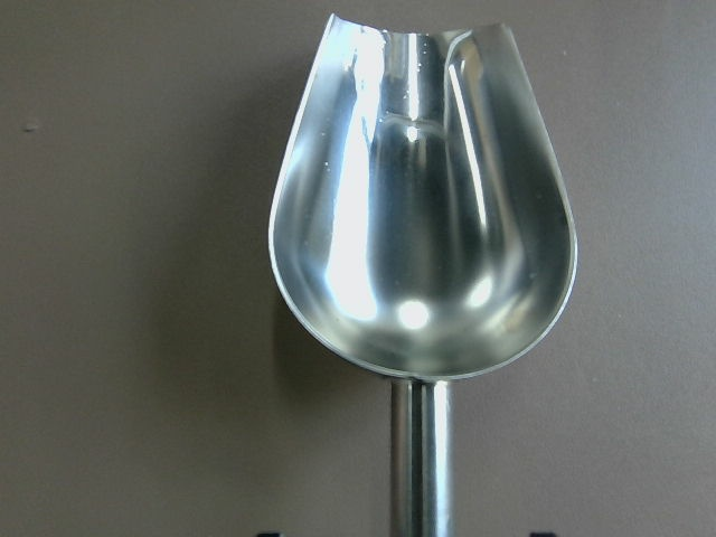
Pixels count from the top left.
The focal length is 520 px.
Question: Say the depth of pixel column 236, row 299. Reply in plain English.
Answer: The estimated depth of pixel column 236, row 299 from the camera is 201mm.

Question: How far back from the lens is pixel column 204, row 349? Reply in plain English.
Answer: From the lens, pixel column 204, row 349 is about 198mm away.

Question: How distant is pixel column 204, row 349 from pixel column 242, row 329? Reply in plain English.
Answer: A string stretched from pixel column 242, row 329 to pixel column 204, row 349 would measure 16mm.

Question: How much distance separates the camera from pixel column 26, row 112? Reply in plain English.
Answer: From the lens, pixel column 26, row 112 is about 211mm away.

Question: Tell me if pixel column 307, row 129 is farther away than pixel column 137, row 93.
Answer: No

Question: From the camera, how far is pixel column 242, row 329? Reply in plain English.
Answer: The range from the camera to pixel column 242, row 329 is 199mm.

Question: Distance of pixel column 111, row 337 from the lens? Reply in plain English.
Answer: Judging by eye, pixel column 111, row 337 is 198mm from the camera.

